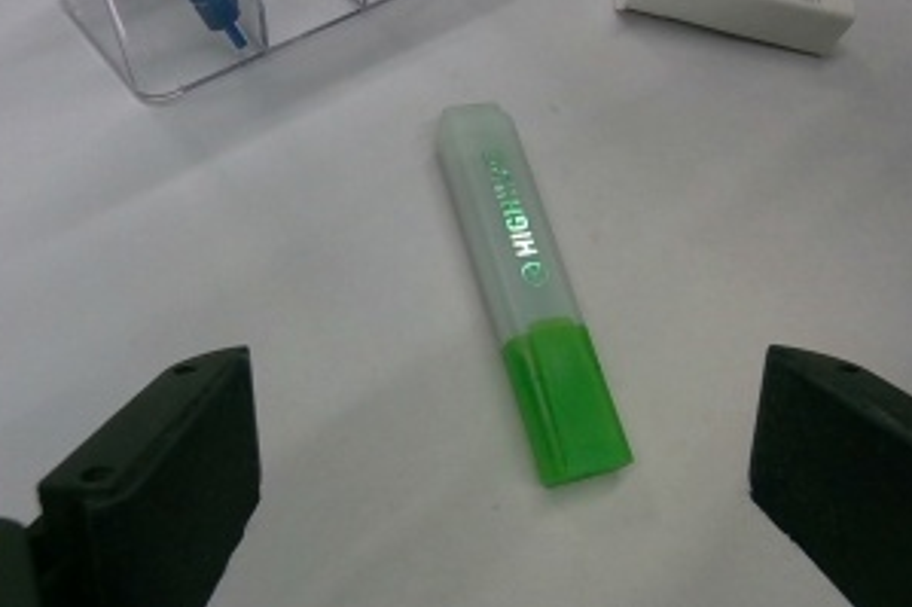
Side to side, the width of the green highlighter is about 0.024 m.
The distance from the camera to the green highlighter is 0.185 m.
